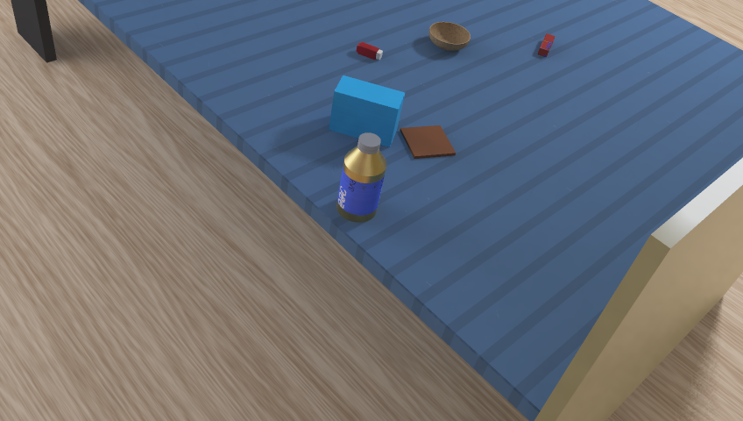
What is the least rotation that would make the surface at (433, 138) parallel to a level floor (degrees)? 0
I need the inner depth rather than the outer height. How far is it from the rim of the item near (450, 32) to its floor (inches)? 1.1
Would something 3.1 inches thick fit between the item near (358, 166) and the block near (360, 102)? Yes.
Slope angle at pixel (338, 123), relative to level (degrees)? 90
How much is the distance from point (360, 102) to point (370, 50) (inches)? 9.8
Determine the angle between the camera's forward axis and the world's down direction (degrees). 46
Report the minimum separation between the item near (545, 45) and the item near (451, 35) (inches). 5.9
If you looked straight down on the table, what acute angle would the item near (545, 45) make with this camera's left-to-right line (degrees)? 68
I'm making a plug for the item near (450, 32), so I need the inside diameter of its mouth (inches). 3.1
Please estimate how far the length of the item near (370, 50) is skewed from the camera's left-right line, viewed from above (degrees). 24
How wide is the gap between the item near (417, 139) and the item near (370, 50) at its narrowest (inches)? 8.0
